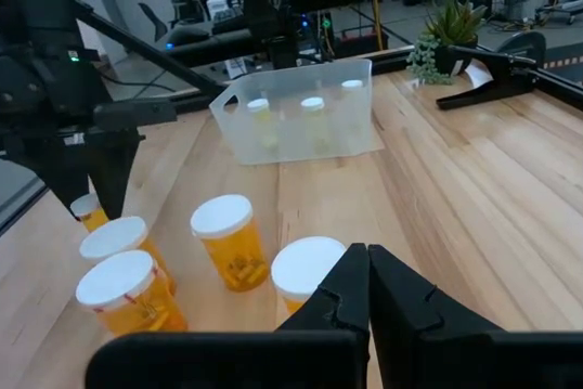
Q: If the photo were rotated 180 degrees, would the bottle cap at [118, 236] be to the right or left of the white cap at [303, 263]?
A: right
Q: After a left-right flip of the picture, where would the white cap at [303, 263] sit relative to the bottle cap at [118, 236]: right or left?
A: left
